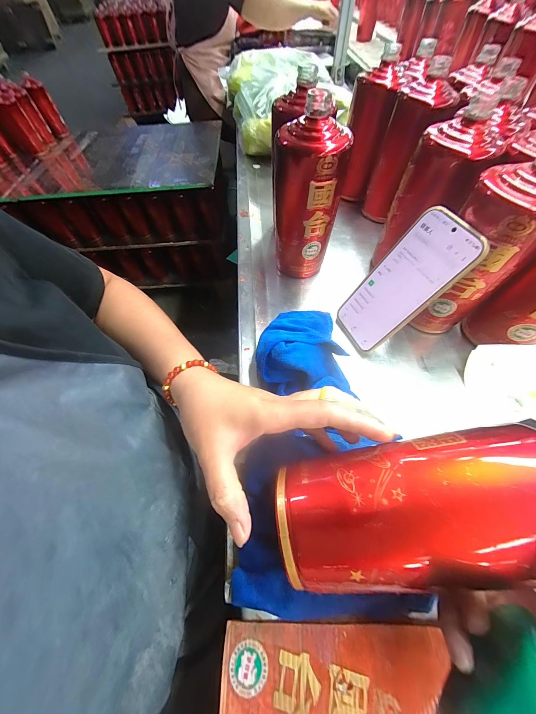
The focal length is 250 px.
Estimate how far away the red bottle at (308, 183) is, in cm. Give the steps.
Opposite edges: (325, 89), (284, 275)
Physical size across the view ≈ 24.8 cm
Size in the image = √((325 - 284)² + (275 - 89)²) = 190 px
Distance = focal length · physical size / size in the image = 250 · 24.8 / 190 = 32.6 cm
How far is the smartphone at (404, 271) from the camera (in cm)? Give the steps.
Opposite edges: (349, 340), (466, 223)
Physical size across the view ≈ 18.7 cm
Size in the image = √((466 - 349)² + (340 - 223)²) = 165 px
Distance = focal length · physical size / size in the image = 250 · 18.7 / 165 = 28.3 cm
